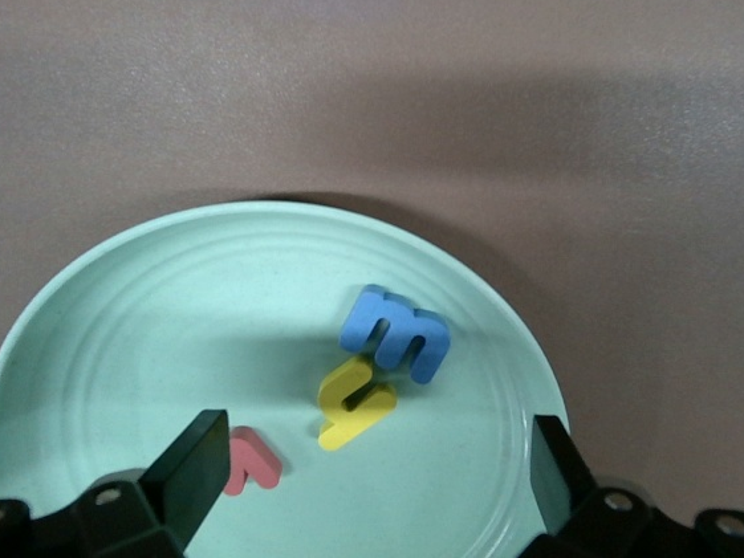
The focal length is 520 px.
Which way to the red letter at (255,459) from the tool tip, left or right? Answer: left
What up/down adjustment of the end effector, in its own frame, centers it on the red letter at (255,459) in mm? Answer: 20mm down
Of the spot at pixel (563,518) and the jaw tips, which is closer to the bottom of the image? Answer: the spot at pixel (563,518)
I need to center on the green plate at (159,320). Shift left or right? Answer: left
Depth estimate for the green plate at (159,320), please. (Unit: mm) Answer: 182mm
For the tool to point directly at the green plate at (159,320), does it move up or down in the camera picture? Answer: up
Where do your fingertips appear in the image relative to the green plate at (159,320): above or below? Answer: below
